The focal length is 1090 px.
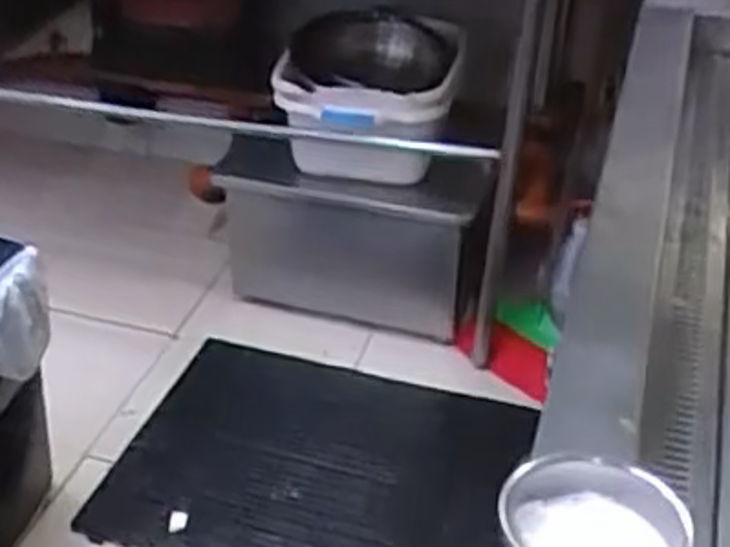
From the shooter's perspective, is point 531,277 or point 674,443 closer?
point 674,443

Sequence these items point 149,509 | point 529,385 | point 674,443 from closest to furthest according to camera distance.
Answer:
point 674,443 < point 149,509 < point 529,385

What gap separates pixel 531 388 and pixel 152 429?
70.6 cm

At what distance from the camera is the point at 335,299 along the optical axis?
85.50 inches

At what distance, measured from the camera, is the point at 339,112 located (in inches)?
73.42

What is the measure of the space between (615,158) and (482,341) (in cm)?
85.1

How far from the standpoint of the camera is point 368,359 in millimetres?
2206

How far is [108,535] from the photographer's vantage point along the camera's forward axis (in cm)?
183.9

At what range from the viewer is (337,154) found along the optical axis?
194.0cm

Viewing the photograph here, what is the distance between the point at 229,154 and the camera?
2.098m

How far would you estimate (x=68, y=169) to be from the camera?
8.224ft

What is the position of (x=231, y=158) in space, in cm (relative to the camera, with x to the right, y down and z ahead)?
(-25.9, -22.4, 210.7)

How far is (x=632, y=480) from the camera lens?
0.747 m

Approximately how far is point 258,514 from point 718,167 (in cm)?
98.0

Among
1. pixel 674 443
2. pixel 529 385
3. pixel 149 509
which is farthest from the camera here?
pixel 529 385

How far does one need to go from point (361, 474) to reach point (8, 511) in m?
0.614

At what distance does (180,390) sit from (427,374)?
19.45 inches

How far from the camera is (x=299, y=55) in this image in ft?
7.177

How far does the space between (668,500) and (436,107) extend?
3.994ft

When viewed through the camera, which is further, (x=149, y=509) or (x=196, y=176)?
(x=196, y=176)

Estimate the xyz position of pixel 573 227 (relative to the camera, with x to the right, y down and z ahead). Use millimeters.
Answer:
(348, -76, 1879)

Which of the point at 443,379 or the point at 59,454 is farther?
the point at 443,379

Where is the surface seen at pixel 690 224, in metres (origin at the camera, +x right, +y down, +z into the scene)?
(0.355, -0.054, 1.239)
